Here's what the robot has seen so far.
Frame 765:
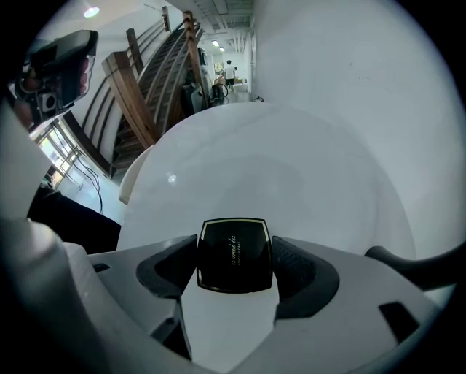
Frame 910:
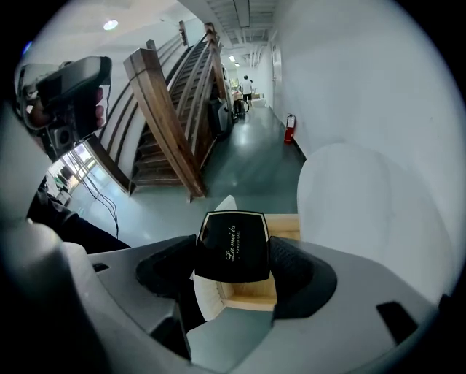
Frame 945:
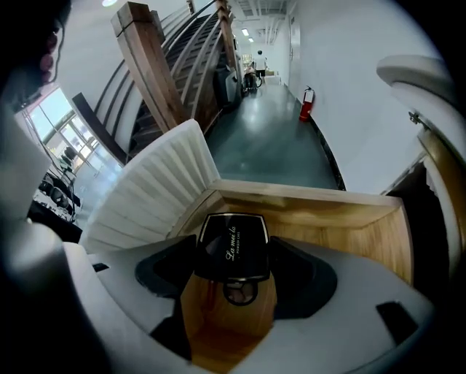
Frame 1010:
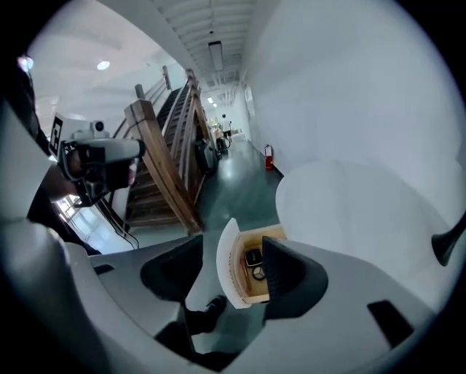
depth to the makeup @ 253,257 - 14in
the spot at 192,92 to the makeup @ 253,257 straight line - 118in
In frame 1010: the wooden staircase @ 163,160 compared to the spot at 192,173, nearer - The wooden staircase @ 163,160
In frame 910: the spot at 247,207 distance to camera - 41in
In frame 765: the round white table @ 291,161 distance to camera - 7in
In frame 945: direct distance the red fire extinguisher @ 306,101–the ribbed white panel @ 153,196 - 69in
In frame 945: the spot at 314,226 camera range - 6in
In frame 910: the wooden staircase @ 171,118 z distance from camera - 25in
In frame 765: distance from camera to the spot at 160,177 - 7in
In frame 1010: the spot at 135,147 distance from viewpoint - 4in
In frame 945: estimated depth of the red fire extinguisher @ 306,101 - 41in
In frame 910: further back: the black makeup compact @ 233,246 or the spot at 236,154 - The spot at 236,154
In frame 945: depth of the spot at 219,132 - 54in
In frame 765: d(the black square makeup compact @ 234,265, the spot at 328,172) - 8in
